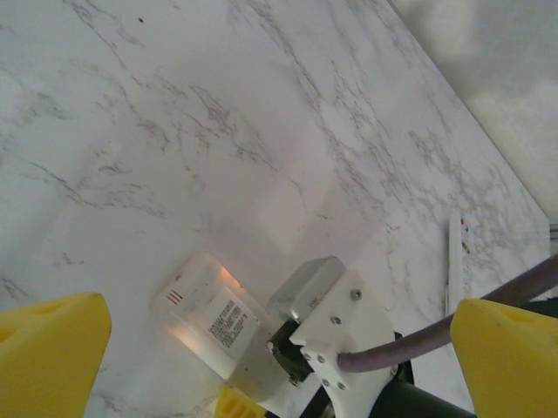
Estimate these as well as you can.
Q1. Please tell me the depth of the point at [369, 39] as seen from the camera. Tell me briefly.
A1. 0.438 m.

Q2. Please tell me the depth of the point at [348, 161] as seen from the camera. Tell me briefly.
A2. 0.370 m.

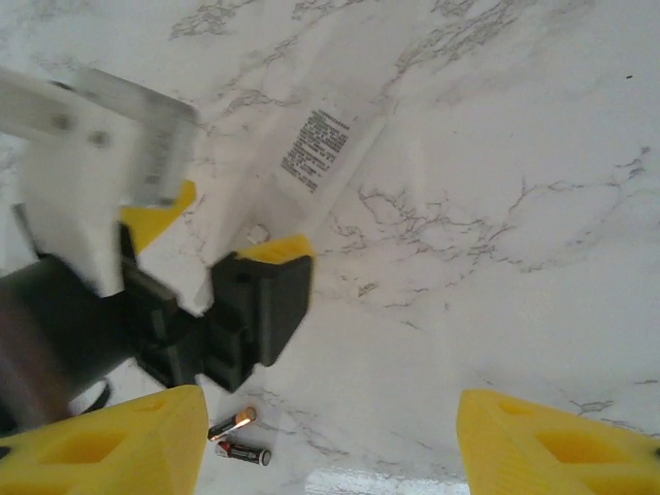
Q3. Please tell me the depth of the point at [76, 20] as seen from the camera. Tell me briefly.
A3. 0.381 m.

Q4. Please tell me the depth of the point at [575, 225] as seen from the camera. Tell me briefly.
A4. 0.203 m.

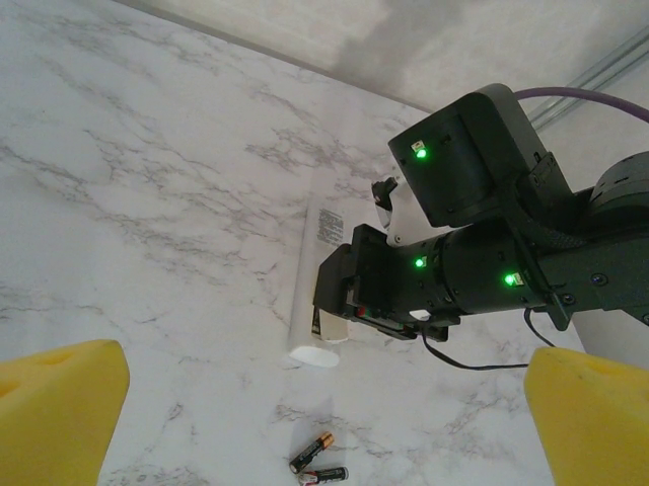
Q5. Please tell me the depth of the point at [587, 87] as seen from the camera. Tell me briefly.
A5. 0.717 m.

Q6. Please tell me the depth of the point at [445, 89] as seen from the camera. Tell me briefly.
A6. 0.682 m.

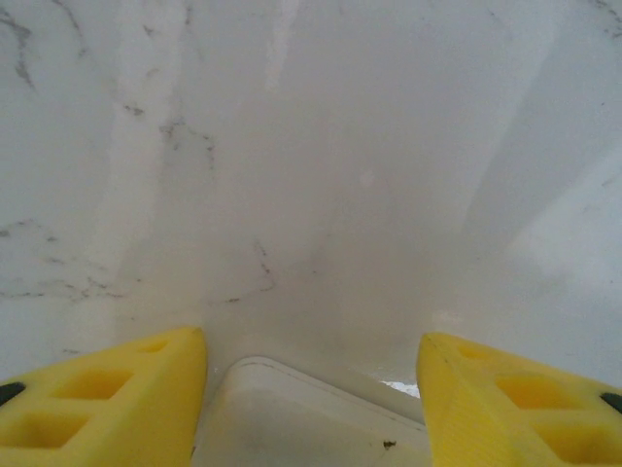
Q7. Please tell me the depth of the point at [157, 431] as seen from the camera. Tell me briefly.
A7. 0.069 m.

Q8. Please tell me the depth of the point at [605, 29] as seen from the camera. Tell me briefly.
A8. 0.088 m.

